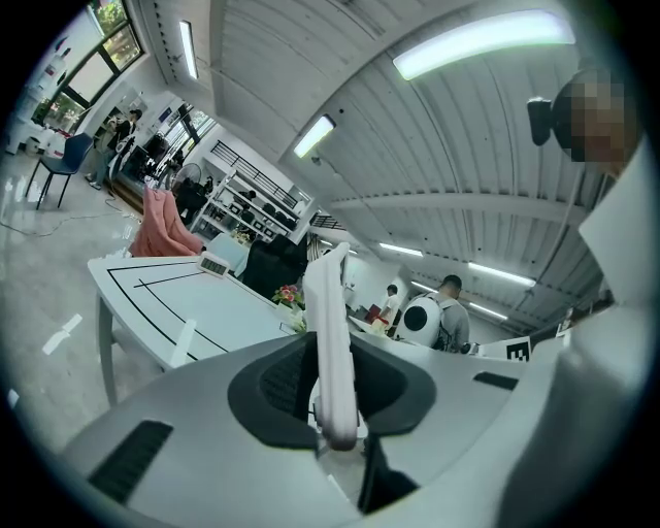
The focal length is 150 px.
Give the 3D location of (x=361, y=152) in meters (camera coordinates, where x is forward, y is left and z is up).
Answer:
(2.077, -0.514, 1.652)

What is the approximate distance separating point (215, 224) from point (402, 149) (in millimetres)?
3518

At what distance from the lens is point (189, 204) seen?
6.616 ft

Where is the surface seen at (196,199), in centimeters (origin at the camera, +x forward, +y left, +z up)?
(207.1, 222.3, 102.2)

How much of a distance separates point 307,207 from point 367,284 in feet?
9.888

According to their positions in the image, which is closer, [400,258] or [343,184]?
[343,184]

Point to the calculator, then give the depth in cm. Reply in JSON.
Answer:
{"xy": [213, 265], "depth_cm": 59.3}

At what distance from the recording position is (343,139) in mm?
2004

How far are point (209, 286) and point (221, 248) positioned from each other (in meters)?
2.190

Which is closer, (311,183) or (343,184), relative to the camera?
(343,184)

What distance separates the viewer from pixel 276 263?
4.006 ft

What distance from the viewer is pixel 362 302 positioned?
192.62 inches

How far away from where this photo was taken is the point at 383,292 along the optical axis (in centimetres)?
471.4

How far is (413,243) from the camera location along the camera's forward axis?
12.242 ft

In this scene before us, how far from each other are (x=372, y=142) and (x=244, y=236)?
2.713m

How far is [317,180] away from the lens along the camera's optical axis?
3.593 m

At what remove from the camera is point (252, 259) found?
1092 millimetres

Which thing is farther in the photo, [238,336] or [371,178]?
[371,178]
